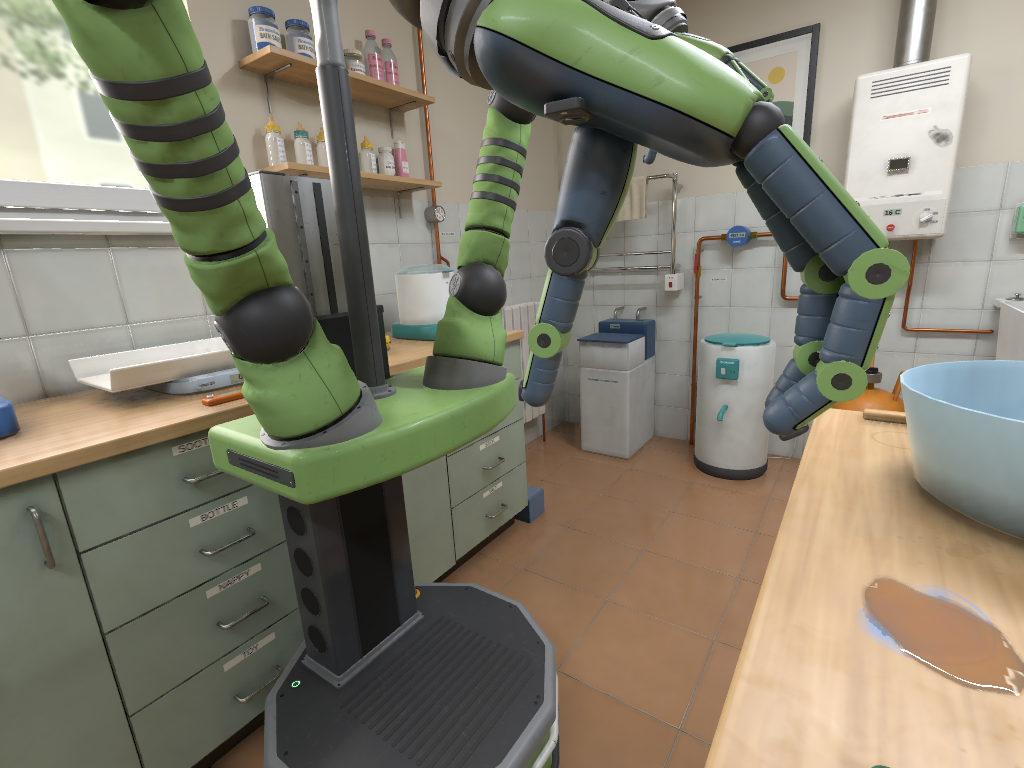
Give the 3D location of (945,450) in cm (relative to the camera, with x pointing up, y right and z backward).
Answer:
(-6.5, 42.4, -48.5)

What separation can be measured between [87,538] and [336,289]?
623 millimetres

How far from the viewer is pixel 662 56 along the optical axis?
16.2 centimetres

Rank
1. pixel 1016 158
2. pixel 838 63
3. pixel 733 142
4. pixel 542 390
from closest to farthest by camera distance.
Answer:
1. pixel 733 142
2. pixel 542 390
3. pixel 1016 158
4. pixel 838 63

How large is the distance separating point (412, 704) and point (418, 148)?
6.640 ft

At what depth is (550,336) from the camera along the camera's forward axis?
23.1cm

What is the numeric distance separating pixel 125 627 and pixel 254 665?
32.6cm

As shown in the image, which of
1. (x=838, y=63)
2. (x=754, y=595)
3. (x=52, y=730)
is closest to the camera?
(x=52, y=730)

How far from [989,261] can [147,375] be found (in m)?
3.021

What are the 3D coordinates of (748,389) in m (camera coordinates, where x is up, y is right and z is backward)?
(-0.026, 1.121, -2.351)

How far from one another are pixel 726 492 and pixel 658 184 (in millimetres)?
1691

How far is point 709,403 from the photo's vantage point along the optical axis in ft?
8.082

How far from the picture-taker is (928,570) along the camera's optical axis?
0.420m

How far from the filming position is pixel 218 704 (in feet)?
3.625

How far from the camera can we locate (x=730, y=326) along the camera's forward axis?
272.3 centimetres

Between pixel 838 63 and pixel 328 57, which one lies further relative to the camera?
pixel 838 63

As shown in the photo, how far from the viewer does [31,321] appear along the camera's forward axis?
1.194m

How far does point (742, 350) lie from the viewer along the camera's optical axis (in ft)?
7.581

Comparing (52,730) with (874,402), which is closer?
(52,730)

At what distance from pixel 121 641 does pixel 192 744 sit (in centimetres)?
31.9

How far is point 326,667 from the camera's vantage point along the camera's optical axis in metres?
1.094

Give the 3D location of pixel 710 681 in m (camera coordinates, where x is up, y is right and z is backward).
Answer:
(-0.803, 0.536, -1.339)

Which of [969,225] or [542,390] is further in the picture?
[969,225]
